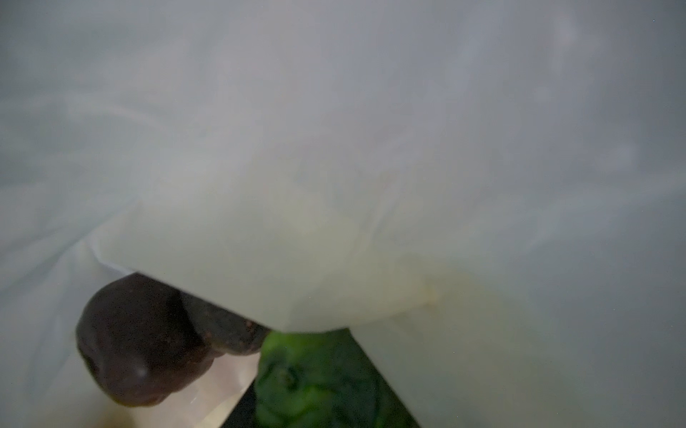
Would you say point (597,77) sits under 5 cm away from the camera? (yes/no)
no
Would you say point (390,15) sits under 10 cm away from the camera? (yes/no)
no
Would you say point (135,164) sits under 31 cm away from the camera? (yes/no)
yes
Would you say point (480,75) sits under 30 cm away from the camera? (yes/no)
yes
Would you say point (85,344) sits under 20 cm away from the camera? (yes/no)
yes
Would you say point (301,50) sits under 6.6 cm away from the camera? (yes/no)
no
